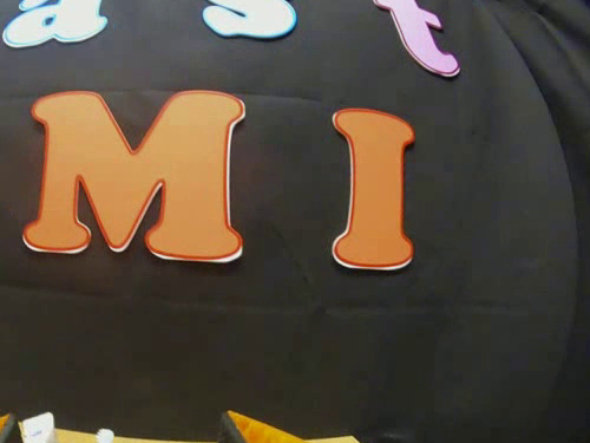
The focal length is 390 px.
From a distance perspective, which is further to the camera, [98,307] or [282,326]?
[282,326]

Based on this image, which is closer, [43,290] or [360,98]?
[43,290]

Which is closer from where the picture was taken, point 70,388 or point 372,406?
point 70,388

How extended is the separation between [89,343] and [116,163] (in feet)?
1.107

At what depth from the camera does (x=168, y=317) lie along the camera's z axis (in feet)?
1.776

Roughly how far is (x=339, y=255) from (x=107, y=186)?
0.389m

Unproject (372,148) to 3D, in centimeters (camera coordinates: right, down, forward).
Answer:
(14.5, -14.0, 64.2)

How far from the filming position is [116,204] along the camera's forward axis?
1.720 feet

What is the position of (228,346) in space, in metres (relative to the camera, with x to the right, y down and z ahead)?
(-0.096, 0.224, 0.564)

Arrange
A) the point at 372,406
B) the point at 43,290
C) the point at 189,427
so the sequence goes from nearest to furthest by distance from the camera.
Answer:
the point at 43,290
the point at 189,427
the point at 372,406

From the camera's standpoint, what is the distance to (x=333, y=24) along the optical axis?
665mm

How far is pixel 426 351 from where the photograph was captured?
0.658 meters

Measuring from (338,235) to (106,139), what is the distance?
16.08 inches

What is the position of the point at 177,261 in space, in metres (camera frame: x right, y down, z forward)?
(-0.178, 0.069, 0.548)

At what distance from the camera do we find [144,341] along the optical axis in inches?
20.88

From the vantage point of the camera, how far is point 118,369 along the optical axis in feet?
1.698

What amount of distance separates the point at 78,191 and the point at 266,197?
297mm

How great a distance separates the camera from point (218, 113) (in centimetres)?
58.1

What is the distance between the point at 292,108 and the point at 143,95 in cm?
24.8

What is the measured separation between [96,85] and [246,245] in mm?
396

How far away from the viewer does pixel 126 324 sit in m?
0.525

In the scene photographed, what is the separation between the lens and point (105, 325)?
515mm

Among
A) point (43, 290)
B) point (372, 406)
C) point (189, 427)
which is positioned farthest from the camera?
point (372, 406)
